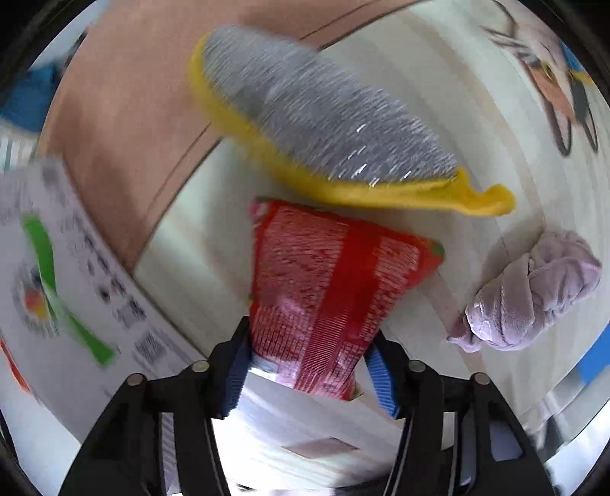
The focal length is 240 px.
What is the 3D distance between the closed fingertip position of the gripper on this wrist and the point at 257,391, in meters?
0.063

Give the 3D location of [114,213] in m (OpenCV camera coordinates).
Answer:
(-0.109, -0.026, 0.098)

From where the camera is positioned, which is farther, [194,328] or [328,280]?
[194,328]

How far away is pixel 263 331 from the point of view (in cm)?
9.2

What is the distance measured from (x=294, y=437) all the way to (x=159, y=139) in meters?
0.231

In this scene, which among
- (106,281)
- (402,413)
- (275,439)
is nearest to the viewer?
(402,413)

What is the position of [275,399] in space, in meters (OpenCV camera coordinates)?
(-0.021, 0.096, 0.138)

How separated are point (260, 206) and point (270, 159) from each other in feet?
0.060

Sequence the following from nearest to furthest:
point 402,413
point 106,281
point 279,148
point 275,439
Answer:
point 402,413, point 279,148, point 106,281, point 275,439

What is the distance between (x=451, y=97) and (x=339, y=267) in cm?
8.2

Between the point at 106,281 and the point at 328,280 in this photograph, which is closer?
the point at 328,280

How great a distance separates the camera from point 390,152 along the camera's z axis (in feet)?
0.243

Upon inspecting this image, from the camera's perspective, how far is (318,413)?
0.456 feet

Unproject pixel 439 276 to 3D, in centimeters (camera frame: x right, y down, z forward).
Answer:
(5.8, 0.7, 9.1)

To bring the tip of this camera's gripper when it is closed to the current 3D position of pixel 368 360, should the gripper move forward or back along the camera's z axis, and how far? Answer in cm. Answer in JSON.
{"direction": "back", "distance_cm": 3.7}

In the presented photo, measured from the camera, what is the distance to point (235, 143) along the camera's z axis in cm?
8.0

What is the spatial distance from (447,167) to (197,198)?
0.334 feet

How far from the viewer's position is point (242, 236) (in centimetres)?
9.5

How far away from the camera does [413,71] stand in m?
0.060

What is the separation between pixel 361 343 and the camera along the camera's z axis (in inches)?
3.41

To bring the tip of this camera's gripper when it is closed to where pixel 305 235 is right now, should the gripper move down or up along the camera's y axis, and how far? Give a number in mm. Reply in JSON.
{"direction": "up", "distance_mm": 43}

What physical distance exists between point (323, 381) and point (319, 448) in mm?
143

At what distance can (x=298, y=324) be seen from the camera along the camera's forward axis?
0.088 m

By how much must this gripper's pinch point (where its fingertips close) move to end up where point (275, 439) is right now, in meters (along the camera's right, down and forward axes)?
(-0.028, 0.130, 0.037)

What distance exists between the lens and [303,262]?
8.5 cm

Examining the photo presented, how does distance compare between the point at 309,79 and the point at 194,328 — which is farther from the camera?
the point at 194,328
